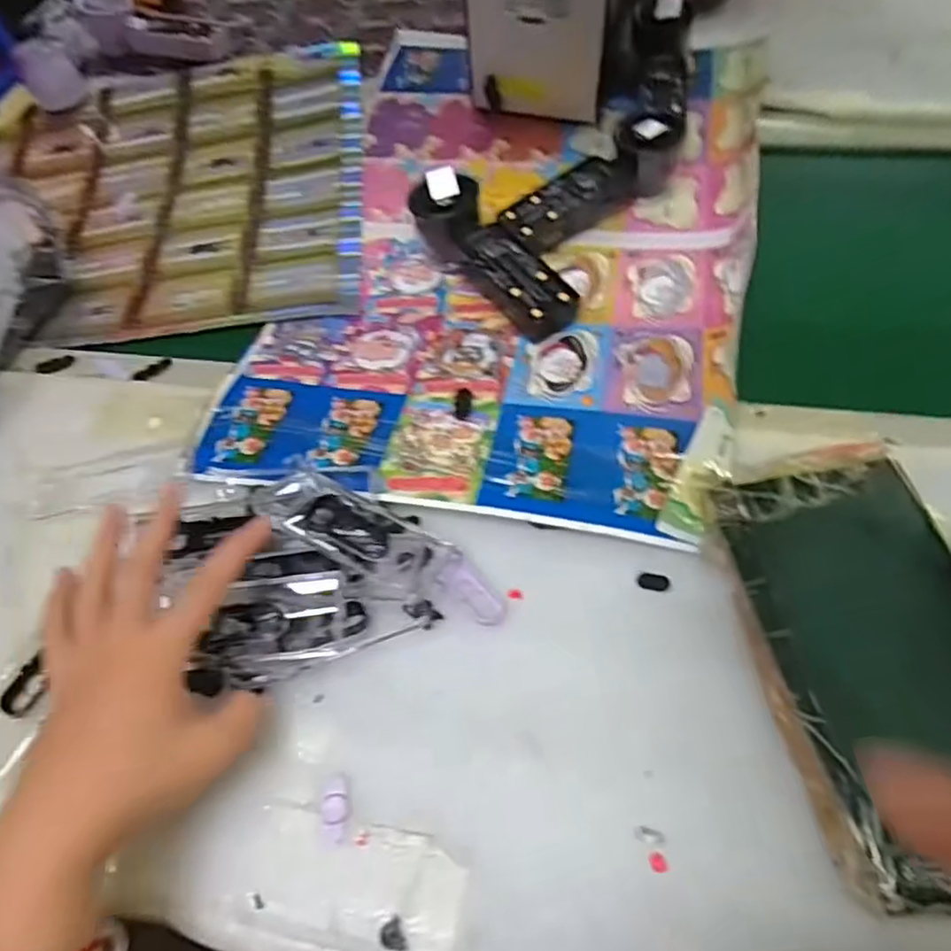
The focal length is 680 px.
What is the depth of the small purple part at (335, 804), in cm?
32.4
